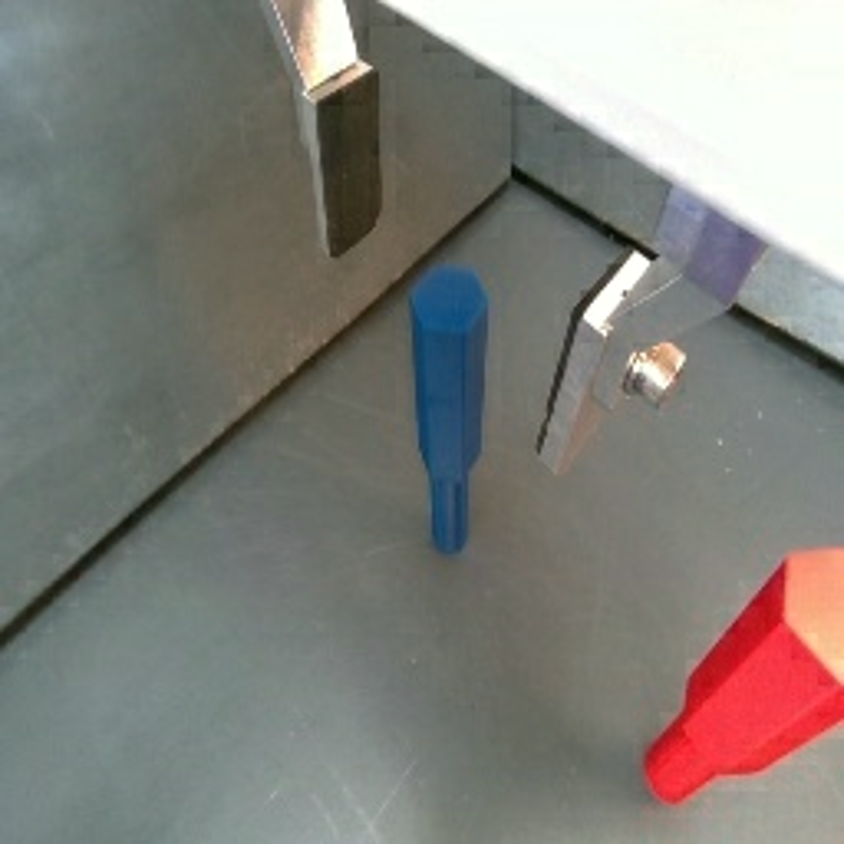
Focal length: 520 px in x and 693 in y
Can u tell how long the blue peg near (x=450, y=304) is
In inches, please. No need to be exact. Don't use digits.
Four inches
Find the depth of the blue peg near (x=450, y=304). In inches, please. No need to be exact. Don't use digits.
Six inches
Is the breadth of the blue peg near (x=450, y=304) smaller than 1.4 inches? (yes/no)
Yes
